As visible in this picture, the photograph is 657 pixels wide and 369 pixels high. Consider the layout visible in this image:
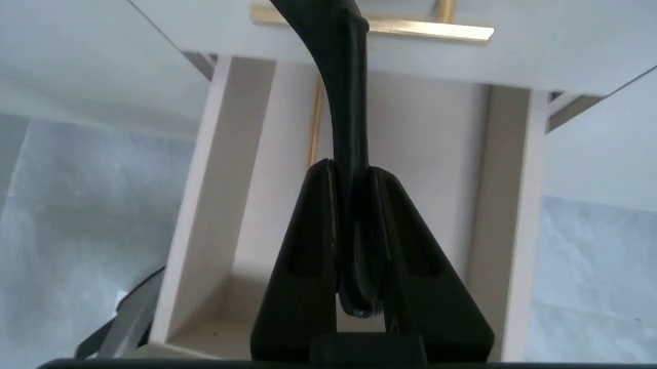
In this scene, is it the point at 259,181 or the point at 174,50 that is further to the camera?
the point at 259,181

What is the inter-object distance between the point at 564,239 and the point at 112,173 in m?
1.13

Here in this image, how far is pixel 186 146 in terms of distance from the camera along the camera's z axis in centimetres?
87.9

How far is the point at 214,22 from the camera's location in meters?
0.24

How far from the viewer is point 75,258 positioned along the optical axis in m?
0.90

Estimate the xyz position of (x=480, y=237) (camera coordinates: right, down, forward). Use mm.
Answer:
(178, 63, 389)

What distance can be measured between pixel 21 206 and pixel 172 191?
0.47 m

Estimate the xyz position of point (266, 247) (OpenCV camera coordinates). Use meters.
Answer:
(-0.084, 0.089, 0.462)

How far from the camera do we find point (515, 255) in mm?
299

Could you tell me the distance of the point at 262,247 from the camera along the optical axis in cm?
46.4

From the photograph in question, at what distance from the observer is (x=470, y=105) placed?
427mm

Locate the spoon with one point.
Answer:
(344, 72)

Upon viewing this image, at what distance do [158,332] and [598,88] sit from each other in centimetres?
42.7

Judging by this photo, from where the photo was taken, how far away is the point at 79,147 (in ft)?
3.06

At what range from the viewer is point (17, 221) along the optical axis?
3.062ft

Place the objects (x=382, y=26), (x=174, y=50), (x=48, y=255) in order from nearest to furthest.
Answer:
(x=382, y=26) < (x=174, y=50) < (x=48, y=255)

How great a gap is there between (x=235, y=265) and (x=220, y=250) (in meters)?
0.07

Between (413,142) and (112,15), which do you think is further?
(413,142)
